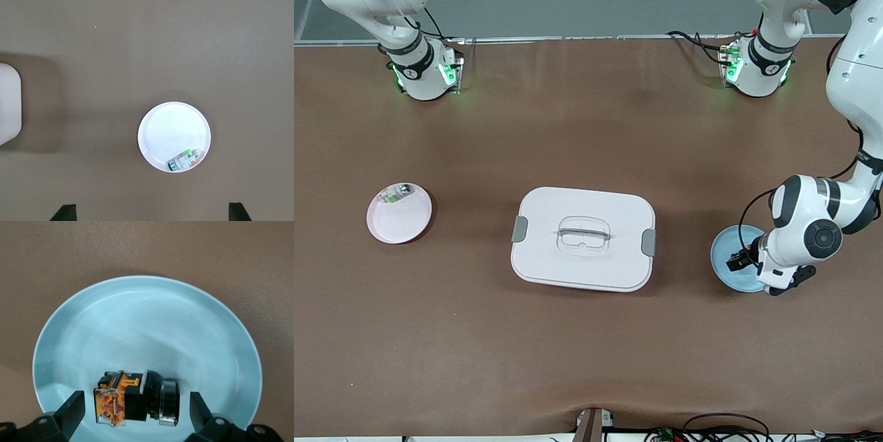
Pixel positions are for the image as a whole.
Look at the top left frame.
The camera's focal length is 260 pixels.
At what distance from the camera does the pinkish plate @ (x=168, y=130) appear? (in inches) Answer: Along the camera's viewing axis, the pinkish plate @ (x=168, y=130) is 26.2 in out.
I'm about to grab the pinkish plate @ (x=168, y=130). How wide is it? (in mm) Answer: From the image, the width of the pinkish plate @ (x=168, y=130) is estimated at 186 mm.
